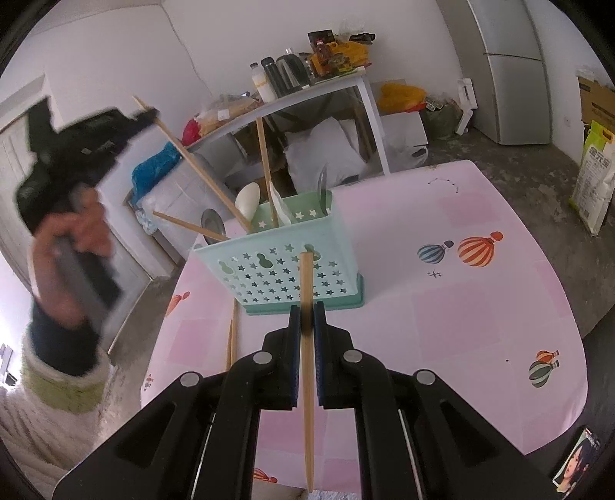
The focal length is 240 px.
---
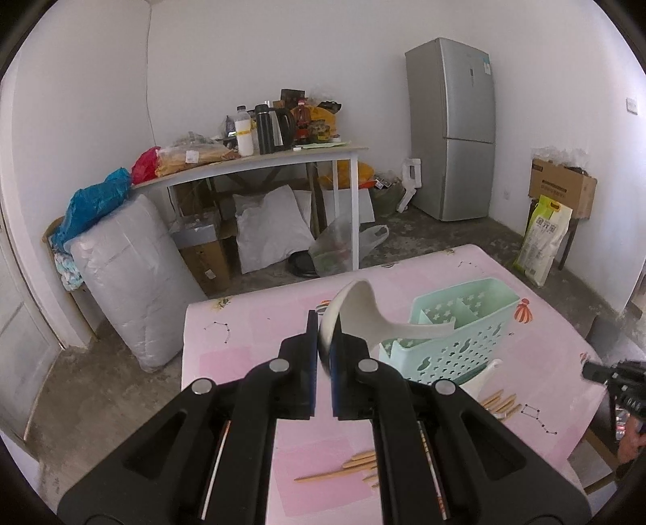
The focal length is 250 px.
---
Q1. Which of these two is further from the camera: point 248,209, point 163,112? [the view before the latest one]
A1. Point 163,112.

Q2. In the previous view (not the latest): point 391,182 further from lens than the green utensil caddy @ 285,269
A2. Yep.

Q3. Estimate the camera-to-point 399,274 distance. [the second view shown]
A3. 54.5 cm.

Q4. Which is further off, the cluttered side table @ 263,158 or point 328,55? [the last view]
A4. Point 328,55.

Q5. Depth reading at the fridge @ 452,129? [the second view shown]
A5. 152.5 cm.

